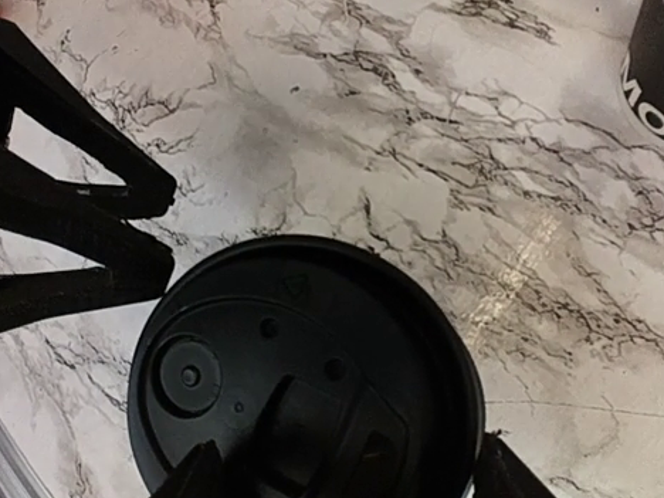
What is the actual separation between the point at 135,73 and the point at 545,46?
0.813 feet

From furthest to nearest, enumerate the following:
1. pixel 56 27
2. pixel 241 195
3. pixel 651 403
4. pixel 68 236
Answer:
1. pixel 56 27
2. pixel 241 195
3. pixel 651 403
4. pixel 68 236

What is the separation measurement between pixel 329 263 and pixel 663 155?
197mm

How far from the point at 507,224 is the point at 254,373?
153 mm

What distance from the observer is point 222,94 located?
264 mm

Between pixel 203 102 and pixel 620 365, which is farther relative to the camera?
pixel 203 102

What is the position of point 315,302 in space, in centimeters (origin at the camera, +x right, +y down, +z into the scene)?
(-0.3, 1.2, 10.5)

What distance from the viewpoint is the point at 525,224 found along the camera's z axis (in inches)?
8.41

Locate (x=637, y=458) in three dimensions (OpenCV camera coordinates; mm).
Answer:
(138, 98, 179)

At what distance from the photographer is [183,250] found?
0.815 ft

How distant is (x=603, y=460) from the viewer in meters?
0.183

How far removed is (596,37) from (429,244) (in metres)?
0.151

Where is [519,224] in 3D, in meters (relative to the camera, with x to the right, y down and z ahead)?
(0.086, -0.010, 0.214)

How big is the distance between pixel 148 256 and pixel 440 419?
76 mm

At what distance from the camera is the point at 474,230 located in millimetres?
218

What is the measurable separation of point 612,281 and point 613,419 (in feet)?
0.207

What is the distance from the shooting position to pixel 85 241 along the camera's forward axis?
10.1 centimetres

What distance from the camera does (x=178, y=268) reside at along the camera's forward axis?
24.6cm

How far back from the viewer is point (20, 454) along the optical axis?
0.813ft

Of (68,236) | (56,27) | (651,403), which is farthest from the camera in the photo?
(56,27)

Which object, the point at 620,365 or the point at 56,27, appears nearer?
the point at 620,365

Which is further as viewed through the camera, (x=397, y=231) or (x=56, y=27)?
(x=56, y=27)

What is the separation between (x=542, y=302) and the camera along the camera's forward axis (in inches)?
8.06
